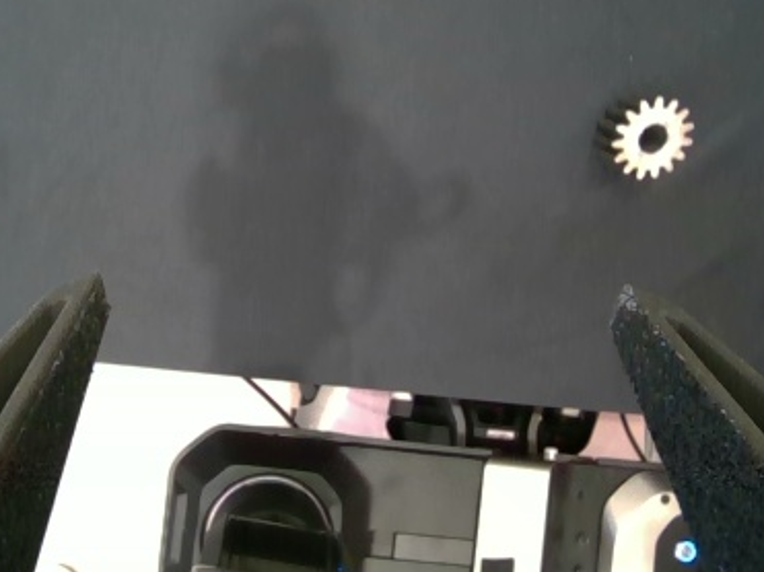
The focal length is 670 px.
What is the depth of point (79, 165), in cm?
37.5
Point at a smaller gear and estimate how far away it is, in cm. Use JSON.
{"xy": [645, 128], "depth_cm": 34.5}
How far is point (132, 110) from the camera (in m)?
0.364
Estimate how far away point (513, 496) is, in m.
0.501
